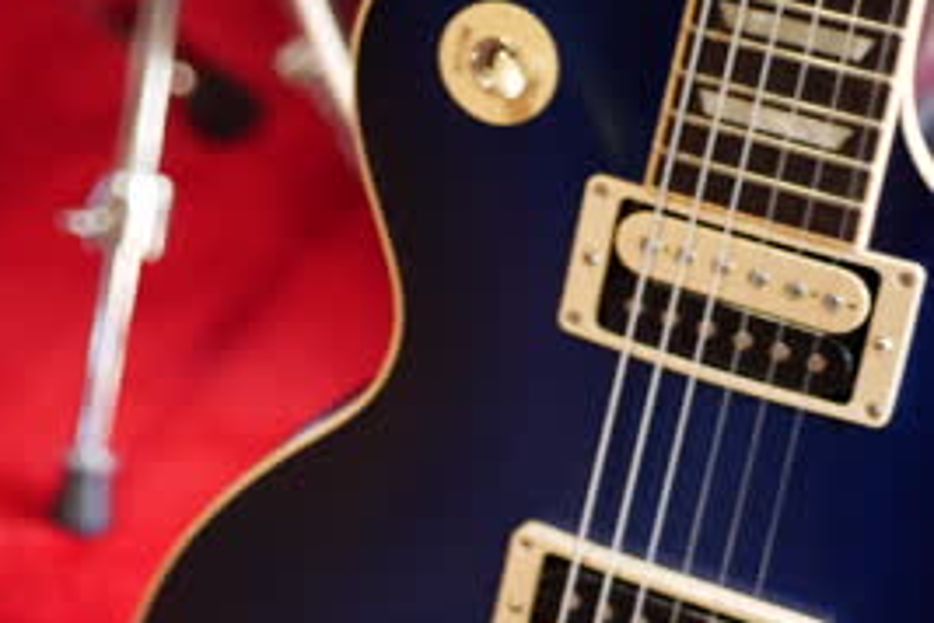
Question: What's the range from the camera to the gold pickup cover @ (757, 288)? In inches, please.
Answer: 37.8

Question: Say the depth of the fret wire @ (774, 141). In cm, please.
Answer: 94.8

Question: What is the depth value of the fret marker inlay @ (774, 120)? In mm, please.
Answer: 947

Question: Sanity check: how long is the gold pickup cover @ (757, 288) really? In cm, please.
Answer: 8.9

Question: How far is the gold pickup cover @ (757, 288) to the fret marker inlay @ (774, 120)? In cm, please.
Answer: 4.4

